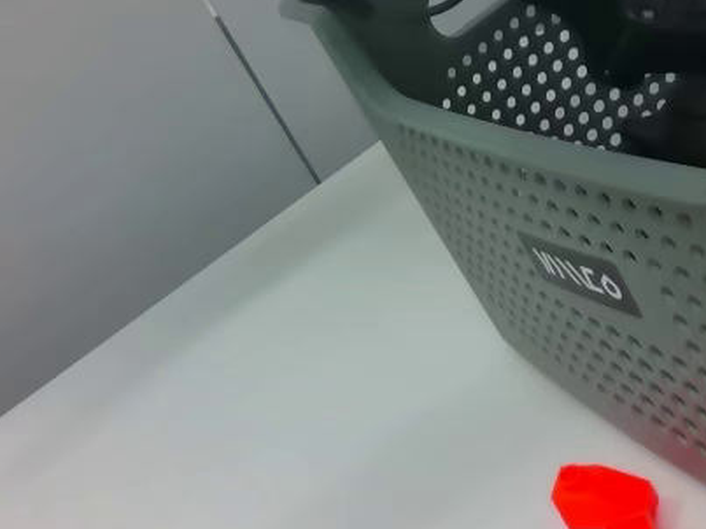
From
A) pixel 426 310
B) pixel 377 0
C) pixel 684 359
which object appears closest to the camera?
pixel 684 359

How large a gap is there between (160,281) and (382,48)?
1.531 ft

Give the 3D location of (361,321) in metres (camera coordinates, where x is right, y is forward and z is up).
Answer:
(0.005, 0.595, -0.032)

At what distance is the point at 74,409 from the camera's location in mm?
694

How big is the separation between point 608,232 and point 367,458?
0.753ft

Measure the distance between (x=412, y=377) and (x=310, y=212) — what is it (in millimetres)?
250

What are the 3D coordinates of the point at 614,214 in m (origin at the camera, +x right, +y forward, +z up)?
(0.071, 0.291, 0.014)

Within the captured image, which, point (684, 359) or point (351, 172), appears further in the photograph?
point (351, 172)

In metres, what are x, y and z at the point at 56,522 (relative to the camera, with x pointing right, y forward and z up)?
(-0.164, 0.593, -0.143)

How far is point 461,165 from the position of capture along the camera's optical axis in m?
0.37

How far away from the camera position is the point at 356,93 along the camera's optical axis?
1.340ft

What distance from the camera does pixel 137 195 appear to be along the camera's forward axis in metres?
0.86

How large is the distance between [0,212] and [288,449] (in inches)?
16.12

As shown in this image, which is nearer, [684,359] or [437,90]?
[684,359]

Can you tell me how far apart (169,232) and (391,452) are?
43.8 cm

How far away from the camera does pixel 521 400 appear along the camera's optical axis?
1.550ft

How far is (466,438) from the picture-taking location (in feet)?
1.54

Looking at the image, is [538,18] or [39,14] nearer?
[538,18]

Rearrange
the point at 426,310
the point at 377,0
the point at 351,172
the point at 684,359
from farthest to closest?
the point at 351,172, the point at 426,310, the point at 377,0, the point at 684,359

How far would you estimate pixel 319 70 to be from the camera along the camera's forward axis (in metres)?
0.87

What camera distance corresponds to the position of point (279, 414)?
0.56m

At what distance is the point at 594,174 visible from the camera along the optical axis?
27.1cm

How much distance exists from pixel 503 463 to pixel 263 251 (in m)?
0.33
